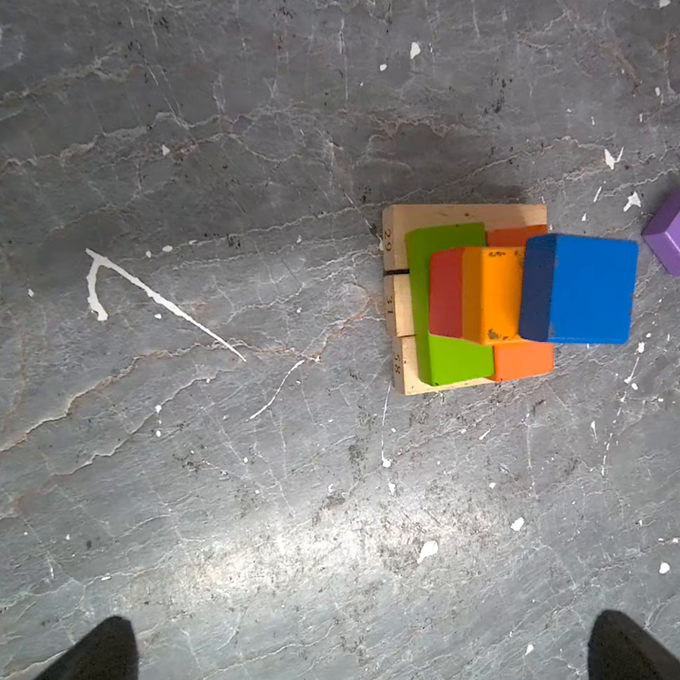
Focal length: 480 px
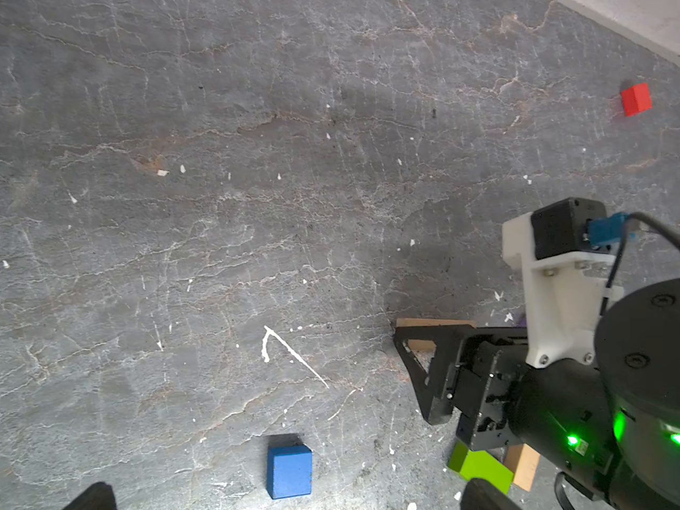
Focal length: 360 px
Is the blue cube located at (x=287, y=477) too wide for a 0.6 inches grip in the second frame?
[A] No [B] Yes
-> B
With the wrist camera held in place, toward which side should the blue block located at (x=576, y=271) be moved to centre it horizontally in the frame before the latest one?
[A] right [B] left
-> B
